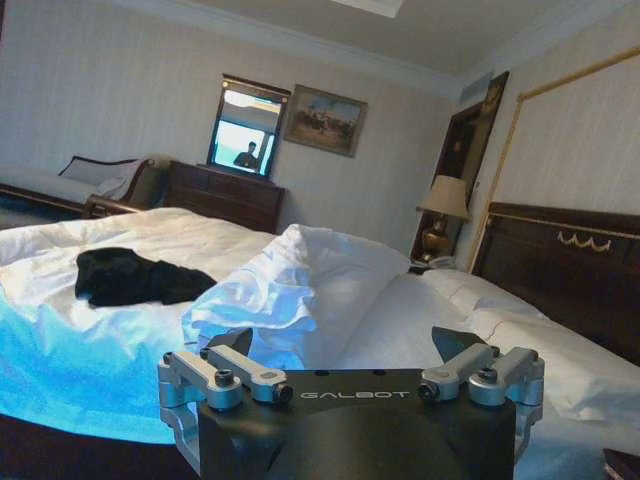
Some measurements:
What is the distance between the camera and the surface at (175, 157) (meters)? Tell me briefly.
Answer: 4.34 m.
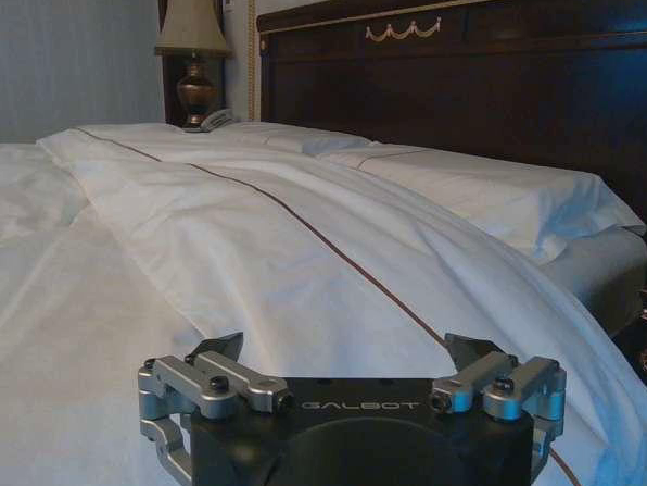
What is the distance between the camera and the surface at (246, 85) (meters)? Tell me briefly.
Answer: 2.46 m.
